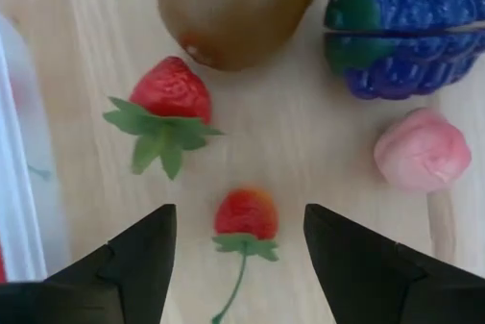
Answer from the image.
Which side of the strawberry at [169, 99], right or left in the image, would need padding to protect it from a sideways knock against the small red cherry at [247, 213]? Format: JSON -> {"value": "right"}
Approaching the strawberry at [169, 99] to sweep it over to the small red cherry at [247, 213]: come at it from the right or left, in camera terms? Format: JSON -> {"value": "left"}
